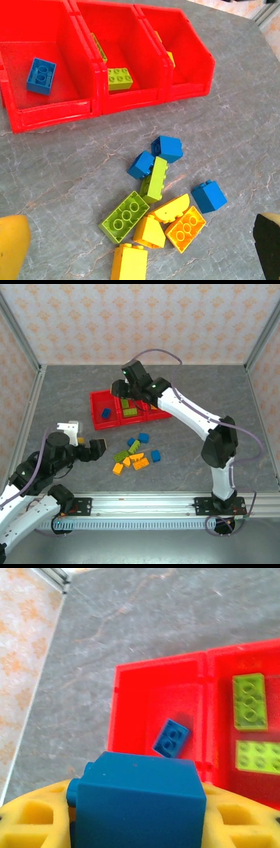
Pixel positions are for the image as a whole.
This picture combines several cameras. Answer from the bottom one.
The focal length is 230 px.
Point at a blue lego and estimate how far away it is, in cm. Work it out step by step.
Pixel: (171, 738)
Endpoints: (160, 733), (183, 746)
Size in the image = √((183 - 160)² + (746 - 733)²) = 26 px
True size ≈ 3.5 cm
Distance = focal length · true size / size in the image = 230 · 3.5 / 26 = 31.0 cm
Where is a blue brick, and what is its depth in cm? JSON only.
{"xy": [137, 793], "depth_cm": 6.1}
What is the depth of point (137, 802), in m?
0.061
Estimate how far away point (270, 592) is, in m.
0.305
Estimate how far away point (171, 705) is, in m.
0.339
